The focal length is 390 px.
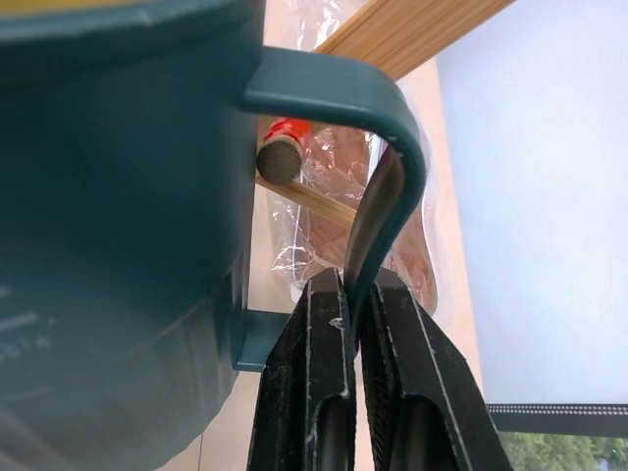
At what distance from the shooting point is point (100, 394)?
7.5cm

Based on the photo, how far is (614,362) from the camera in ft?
1.570

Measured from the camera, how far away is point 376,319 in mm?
71

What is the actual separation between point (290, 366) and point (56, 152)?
0.046 meters

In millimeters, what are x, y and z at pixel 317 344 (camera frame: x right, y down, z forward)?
(1, 18, 65)

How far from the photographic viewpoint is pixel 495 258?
608mm

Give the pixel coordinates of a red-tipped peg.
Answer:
(279, 155)

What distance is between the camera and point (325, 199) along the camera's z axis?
121mm

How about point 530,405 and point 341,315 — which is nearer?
point 341,315

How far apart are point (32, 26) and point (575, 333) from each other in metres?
0.630

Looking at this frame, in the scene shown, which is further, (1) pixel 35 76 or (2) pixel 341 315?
(2) pixel 341 315

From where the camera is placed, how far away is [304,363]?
6.2 cm

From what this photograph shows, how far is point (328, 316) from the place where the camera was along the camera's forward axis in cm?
7.1

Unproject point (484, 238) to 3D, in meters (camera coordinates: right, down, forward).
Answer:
(0.285, 0.006, 0.628)

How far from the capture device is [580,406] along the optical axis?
19.31 inches

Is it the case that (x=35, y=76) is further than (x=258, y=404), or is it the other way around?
(x=258, y=404)

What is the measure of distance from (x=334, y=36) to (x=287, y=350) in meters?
0.089

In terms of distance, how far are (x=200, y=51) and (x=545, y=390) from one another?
626 mm
